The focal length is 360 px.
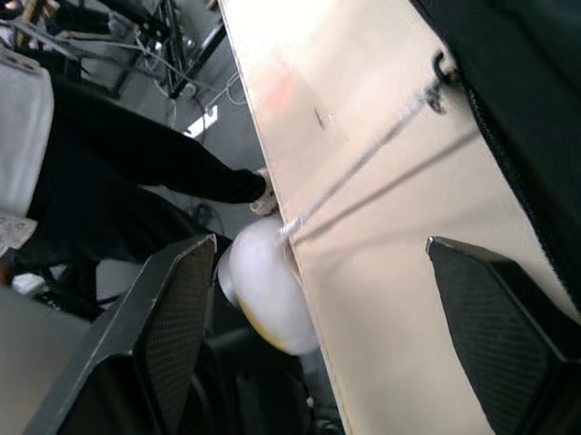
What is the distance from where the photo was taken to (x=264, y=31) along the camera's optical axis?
0.196 metres

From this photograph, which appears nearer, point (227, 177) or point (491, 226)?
point (491, 226)

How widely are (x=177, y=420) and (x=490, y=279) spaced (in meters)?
0.068

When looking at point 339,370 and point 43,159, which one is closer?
point 339,370

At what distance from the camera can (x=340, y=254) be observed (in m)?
0.127

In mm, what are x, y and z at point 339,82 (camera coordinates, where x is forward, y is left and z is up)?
(148, -21, 55)

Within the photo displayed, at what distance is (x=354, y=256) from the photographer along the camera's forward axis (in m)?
0.122

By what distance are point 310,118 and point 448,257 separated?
92 mm

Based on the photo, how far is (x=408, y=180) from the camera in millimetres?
111

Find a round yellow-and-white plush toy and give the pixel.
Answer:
(264, 289)

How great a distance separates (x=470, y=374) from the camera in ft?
0.255

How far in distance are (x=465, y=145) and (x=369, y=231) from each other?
0.040 metres

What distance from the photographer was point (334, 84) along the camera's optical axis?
0.491 ft

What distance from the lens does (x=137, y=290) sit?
0.223ft

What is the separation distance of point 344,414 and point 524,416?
0.064 m

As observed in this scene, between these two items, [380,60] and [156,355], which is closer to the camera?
[156,355]

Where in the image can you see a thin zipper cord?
[362, 163]

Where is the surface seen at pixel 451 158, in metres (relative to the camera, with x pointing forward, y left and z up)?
(0.101, -0.046, 0.016)

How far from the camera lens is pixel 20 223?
0.539 meters
